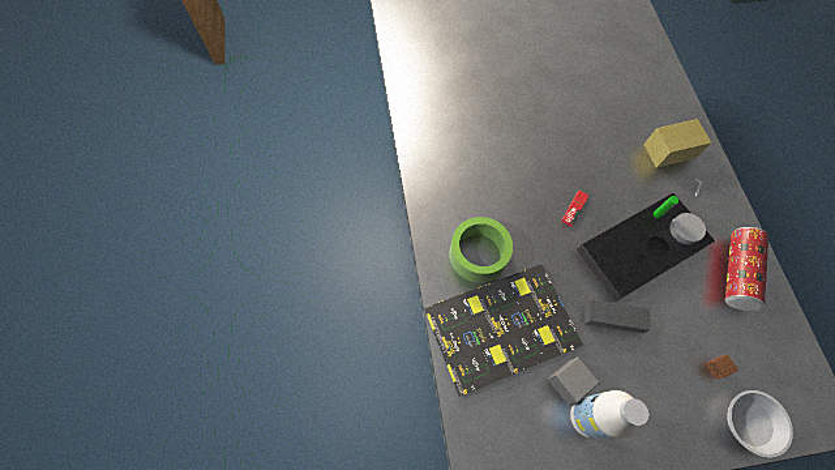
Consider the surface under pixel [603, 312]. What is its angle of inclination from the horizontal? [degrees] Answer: 0
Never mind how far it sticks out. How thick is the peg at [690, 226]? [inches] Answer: 2
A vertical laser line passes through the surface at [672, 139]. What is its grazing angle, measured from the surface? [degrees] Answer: 89
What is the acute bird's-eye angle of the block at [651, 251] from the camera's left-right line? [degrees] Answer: 29
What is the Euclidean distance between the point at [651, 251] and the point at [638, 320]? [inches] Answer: 5
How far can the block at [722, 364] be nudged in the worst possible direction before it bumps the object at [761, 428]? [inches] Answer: 1
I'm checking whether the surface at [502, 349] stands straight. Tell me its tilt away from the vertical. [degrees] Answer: 90
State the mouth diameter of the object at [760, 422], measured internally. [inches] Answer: 3
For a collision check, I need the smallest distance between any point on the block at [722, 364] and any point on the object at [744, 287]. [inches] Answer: 4
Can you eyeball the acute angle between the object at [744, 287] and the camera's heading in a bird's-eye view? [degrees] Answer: 17
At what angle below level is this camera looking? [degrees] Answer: 67
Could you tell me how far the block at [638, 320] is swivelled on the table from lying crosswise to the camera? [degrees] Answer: 9
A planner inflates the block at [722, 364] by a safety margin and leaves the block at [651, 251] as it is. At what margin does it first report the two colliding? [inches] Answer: 6
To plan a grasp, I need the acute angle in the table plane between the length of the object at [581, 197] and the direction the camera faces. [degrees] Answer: 30
